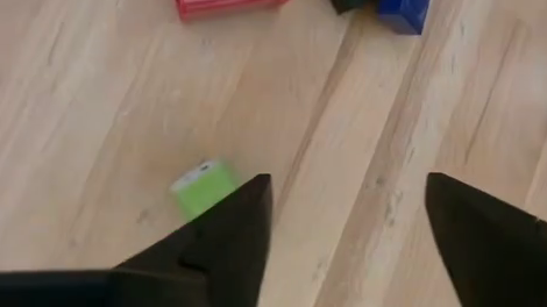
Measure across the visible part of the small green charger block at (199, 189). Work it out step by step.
Physical size ~ 2.6 cm
Edges: (178, 204), (229, 170)
Size in pixels = sqrt((229 - 178)**2 + (204 - 170)**2) = 61 px
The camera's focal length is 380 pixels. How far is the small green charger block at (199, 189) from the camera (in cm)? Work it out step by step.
Depth = focal length * physical size / size in pixels = 380 * 2.6 / 61 = 16.2 cm
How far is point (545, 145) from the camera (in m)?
0.290
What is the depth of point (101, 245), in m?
0.178
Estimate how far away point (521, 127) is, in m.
0.279
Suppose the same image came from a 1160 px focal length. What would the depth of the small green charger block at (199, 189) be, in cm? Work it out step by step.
Depth = focal length * physical size / size in pixels = 1160 * 2.6 / 61 = 49.4 cm
